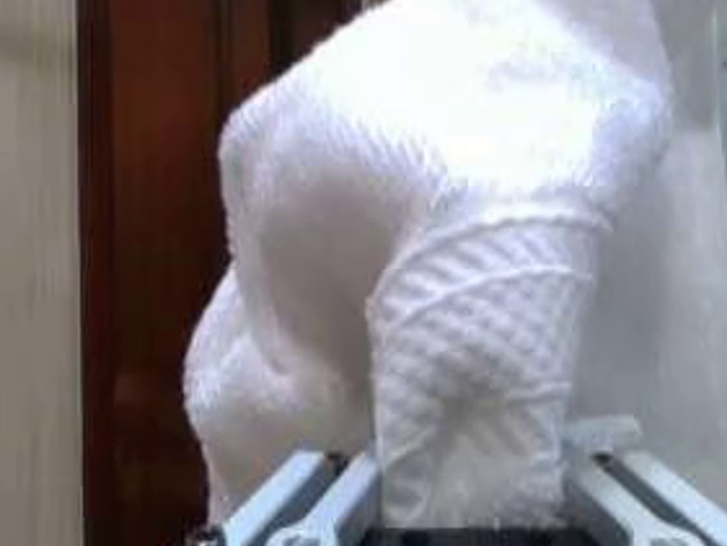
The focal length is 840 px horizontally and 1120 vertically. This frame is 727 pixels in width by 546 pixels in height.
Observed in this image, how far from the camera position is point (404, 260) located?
0.168m

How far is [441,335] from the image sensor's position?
16.2cm

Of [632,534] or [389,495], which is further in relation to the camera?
[389,495]

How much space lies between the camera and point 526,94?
17.9 cm

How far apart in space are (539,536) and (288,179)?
0.083 metres

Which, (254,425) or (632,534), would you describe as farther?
(254,425)

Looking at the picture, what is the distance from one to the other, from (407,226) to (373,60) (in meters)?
0.036

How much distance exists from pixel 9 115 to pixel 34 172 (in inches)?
2.68

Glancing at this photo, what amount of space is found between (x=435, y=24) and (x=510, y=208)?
0.152 feet

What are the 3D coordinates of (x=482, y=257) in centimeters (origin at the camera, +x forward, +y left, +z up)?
(16.2, -2.4, 0.3)

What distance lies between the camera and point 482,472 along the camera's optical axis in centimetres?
16.1

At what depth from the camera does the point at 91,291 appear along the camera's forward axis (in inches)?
49.16

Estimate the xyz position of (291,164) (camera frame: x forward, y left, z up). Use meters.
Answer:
(0.195, 0.016, 0.019)

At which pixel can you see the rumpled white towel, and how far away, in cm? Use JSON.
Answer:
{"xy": [472, 226], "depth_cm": 16.4}

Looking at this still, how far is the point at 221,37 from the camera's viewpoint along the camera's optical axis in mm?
1996

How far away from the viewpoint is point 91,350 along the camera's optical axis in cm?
124.9

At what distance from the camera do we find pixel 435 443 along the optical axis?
0.532 ft
